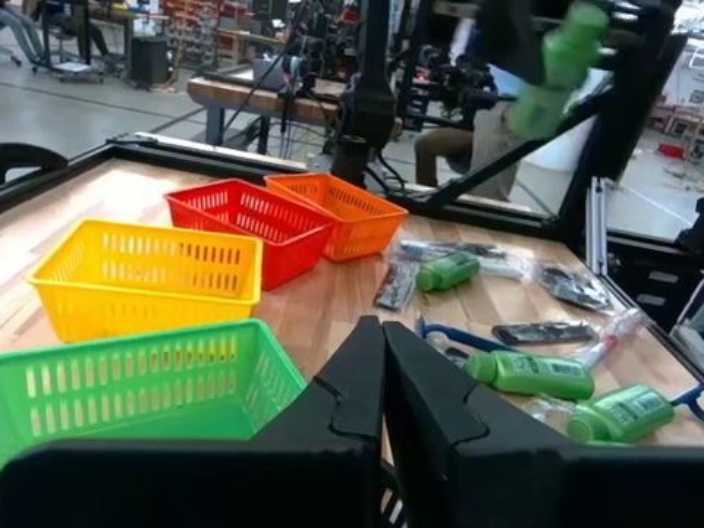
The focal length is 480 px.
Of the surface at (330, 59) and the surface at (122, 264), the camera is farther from the surface at (330, 59).
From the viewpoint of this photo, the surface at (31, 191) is 22.6 inches away.
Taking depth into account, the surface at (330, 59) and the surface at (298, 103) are 11.0 inches apart.
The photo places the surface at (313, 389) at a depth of 2.8 inches.
